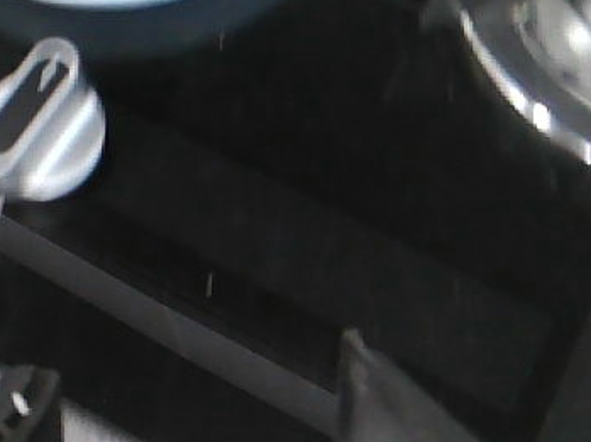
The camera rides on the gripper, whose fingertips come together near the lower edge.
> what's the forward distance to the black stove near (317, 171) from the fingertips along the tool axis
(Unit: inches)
Around 6.4 inches to go.
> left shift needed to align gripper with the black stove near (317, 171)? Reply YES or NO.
NO
